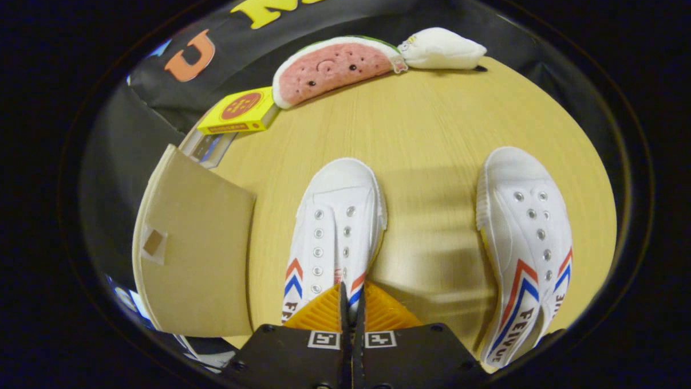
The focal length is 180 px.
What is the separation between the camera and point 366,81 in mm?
331

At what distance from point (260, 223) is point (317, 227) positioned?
12.9 centimetres

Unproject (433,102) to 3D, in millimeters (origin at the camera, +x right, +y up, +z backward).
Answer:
(136, 170, -235)

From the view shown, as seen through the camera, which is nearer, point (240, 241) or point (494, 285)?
point (494, 285)

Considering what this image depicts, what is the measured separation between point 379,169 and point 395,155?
0.094 ft

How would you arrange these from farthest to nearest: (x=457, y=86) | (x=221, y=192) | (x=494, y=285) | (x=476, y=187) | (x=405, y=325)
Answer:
(x=457, y=86) → (x=221, y=192) → (x=476, y=187) → (x=494, y=285) → (x=405, y=325)

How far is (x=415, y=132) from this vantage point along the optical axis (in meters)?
0.218

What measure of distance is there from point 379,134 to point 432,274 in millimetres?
205

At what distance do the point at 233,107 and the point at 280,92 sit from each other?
18.7cm

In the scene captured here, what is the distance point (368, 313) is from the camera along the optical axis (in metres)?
0.090

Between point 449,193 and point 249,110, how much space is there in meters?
0.463

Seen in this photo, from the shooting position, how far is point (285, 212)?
0.231m

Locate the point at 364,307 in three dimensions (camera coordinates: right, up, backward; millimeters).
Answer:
(11, -84, -97)

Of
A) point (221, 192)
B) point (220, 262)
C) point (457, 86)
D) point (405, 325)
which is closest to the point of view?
point (405, 325)

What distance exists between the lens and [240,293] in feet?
0.591

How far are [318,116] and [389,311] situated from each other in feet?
1.144

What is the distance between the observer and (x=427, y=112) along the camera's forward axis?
229 millimetres

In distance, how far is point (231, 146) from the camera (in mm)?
430

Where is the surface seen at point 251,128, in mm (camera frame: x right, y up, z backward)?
(-225, 180, -371)

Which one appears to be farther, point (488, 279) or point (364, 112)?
point (364, 112)

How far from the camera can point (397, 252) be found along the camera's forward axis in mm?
155

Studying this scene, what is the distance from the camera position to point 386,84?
0.986ft
